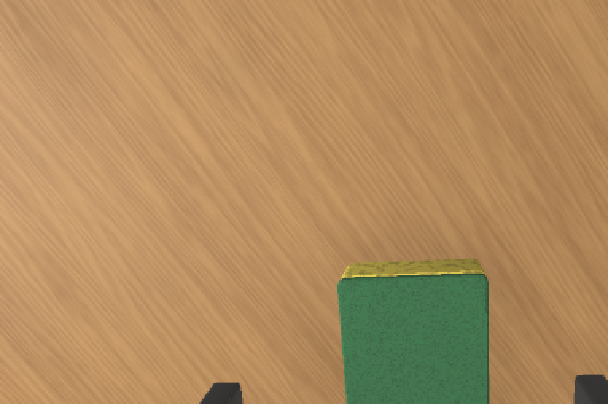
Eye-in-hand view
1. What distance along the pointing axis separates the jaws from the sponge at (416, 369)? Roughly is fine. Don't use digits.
Six centimetres.
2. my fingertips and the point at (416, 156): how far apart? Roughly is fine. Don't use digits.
Twelve centimetres.
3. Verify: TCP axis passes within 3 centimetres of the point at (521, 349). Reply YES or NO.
NO.
